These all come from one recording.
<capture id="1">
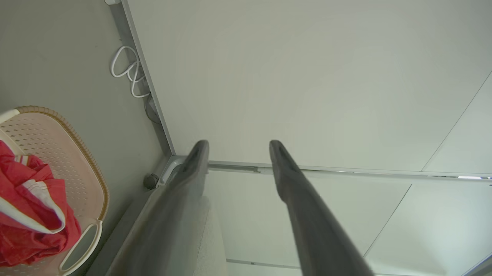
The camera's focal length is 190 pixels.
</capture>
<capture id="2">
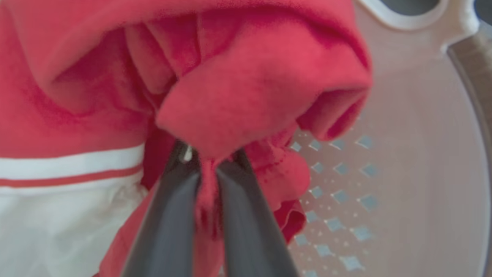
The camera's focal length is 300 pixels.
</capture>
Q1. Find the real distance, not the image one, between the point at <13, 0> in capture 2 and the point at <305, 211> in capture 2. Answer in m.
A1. 0.148 meters.

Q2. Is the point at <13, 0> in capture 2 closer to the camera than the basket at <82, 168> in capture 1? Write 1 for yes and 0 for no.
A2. 1

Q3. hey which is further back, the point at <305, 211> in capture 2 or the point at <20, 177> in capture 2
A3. The point at <305, 211> in capture 2.

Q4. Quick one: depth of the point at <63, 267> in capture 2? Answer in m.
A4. 0.137 meters.

